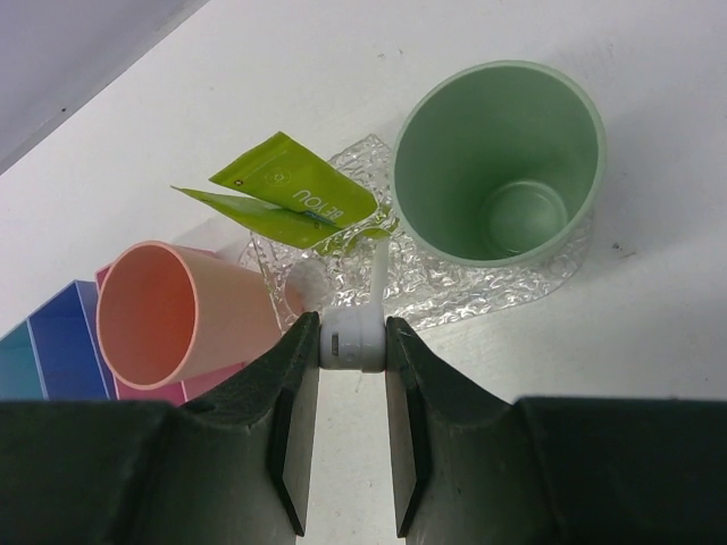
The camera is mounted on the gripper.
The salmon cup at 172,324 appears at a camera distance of 31.9cm.
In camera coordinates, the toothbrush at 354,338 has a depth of 13.7cm.
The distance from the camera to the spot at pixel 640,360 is 26.6cm.
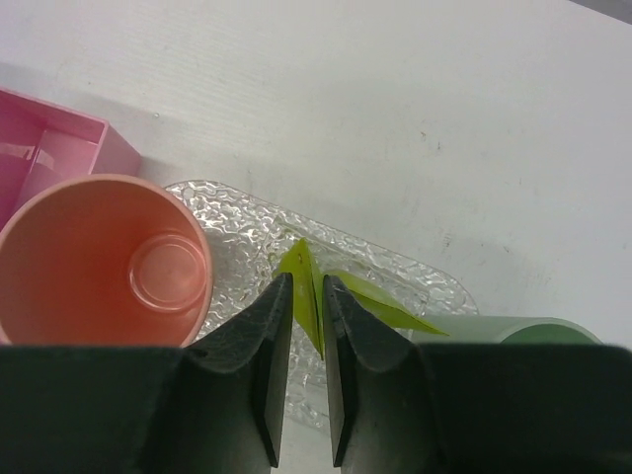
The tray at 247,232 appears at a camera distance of 29.4cm.
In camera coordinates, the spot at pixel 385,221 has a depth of 31.3cm.
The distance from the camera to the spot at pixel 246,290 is 29.1cm.
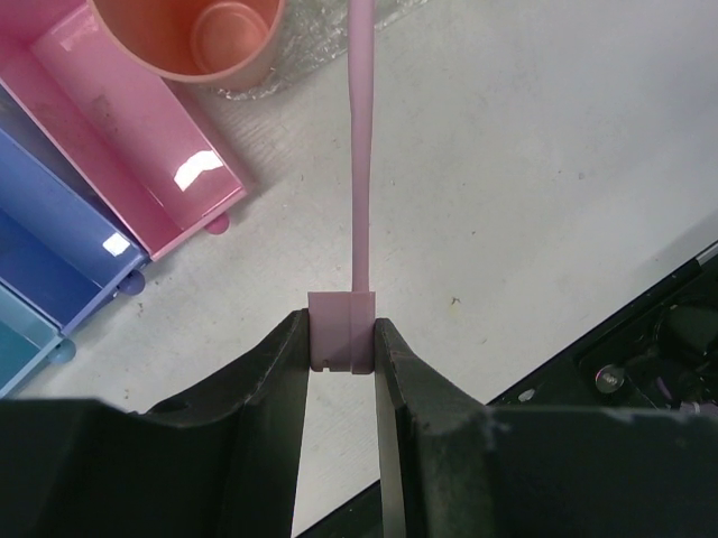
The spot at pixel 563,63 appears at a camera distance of 34.2cm.
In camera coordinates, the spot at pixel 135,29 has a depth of 21.3cm.
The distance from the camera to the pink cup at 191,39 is 30.3cm.
